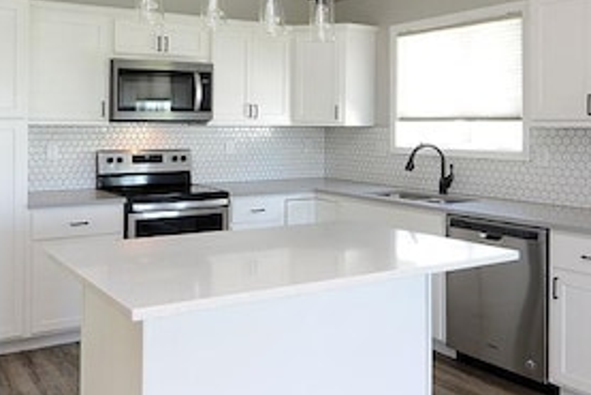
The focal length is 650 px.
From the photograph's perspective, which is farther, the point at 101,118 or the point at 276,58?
the point at 276,58

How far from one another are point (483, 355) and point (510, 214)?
0.82 metres

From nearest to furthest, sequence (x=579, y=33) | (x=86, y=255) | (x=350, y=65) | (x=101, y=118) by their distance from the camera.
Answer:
(x=86, y=255) < (x=579, y=33) < (x=101, y=118) < (x=350, y=65)

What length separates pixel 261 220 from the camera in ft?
15.8

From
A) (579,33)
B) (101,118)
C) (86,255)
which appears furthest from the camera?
(101,118)

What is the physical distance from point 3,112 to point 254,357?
7.63ft

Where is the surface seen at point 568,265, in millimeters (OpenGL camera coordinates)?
(1330, -321, -3465)

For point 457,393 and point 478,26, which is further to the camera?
point 478,26

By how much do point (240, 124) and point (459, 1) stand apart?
70.4 inches

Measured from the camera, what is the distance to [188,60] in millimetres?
4567

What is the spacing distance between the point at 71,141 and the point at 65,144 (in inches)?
1.9

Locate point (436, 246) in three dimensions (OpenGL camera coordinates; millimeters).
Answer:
(549, -186, -2726)

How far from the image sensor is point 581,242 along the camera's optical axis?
341cm

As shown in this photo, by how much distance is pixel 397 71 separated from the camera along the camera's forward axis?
5.07 m

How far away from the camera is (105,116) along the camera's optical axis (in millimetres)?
4215

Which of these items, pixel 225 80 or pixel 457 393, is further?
pixel 225 80

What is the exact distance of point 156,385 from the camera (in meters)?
2.05

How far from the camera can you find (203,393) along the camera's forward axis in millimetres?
2154

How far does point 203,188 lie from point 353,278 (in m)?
2.91

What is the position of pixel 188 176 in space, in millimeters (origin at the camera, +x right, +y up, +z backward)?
(-829, 172, -4912)

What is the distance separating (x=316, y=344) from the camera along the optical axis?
96.3 inches

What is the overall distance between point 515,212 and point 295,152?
2280 millimetres

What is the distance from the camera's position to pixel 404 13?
16.2 feet
